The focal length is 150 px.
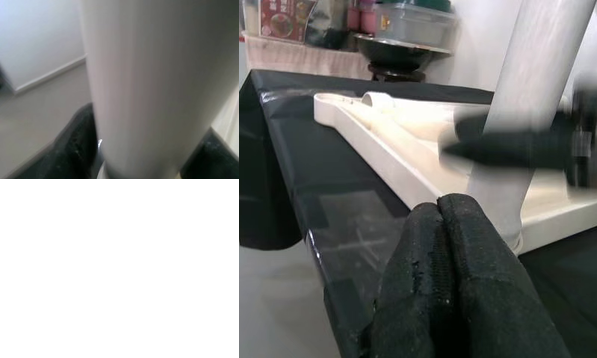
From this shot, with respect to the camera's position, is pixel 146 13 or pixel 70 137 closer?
pixel 146 13

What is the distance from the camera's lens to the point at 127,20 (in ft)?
0.131

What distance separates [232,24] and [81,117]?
63mm

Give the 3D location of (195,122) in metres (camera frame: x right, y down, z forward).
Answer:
(0.030, 0.014, 0.060)

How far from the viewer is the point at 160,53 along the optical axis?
0.137ft

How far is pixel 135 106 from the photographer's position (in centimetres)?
5.2

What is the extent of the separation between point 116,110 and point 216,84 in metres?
0.038

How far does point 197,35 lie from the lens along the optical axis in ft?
0.130

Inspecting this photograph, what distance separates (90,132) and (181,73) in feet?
0.145

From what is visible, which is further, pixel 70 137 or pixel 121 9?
pixel 70 137

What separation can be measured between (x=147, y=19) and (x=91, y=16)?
16 millimetres

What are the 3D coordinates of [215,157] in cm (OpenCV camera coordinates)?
(3.8, 2.8, 5.9)

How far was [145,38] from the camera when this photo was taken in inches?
1.60

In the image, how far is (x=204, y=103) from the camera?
5.7 centimetres

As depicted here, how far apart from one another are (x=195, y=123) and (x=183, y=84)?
0.024 m

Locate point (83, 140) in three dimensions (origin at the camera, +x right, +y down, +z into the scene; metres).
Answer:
(-0.015, 0.022, 0.062)

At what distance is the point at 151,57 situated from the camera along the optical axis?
43 mm

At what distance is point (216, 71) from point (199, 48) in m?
0.014

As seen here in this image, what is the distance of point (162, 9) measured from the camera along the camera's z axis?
0.120ft

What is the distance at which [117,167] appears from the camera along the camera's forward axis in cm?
6.7
